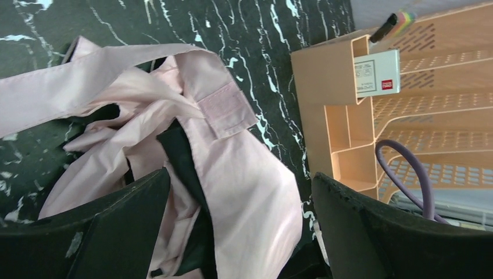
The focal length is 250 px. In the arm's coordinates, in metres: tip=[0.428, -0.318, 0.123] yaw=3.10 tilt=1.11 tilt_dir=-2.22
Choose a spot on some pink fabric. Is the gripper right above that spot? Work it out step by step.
Pink fabric: pixel (262, 214)
Going straight down, the gripper lands at: (230, 170)
Error right in the image ≈ 0.010 m
Error up in the image ≈ -0.027 m
Image right, in the arm's axes = (cos(yaw), sin(yaw)) = (cos(3.10), sin(3.10)) = (-0.999, 0.042)
Image up, in the arm's axes = (-sin(yaw), cos(yaw)) = (-0.042, -0.999)
Move = error right * image right + error up * image up = 0.010 * (-0.999, 0.042) + (-0.027) * (-0.042, -0.999) = (-0.009, 0.027) m
New position = tip + move = (0.428, -0.318) + (-0.009, 0.027) = (0.419, -0.291) m
Distance to move = sqrt((-0.009)^2 + 0.027^2) = 0.028 m
Lined up (within 0.02 m)? 0.028 >= 0.02, so no
